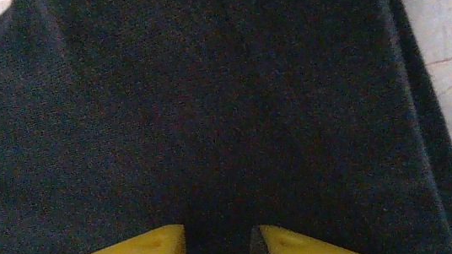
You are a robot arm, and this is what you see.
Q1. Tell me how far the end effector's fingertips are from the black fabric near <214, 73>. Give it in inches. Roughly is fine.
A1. 2 in.

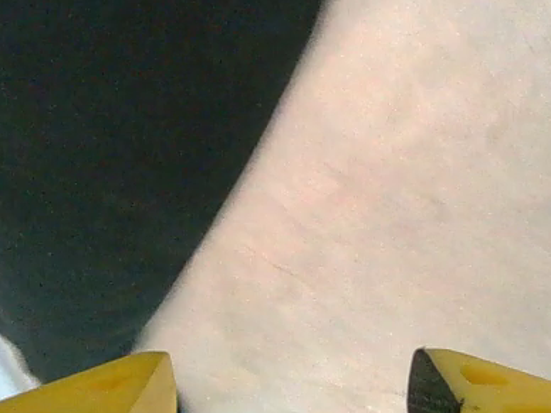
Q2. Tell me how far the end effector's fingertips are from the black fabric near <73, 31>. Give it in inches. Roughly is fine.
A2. 9 in.

